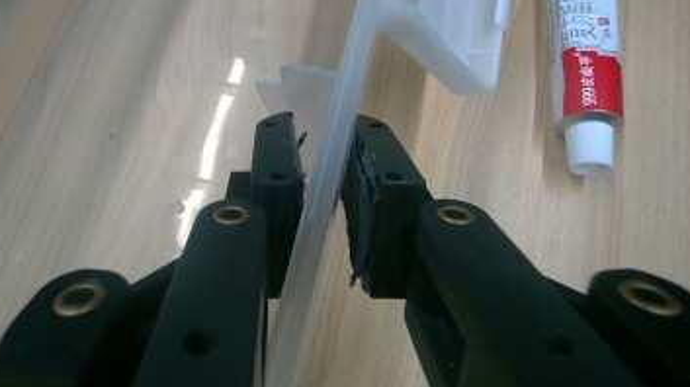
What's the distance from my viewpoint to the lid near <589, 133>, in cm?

About 15.1 cm from the camera.

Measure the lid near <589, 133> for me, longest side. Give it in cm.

Somewhere around 2.0 cm.

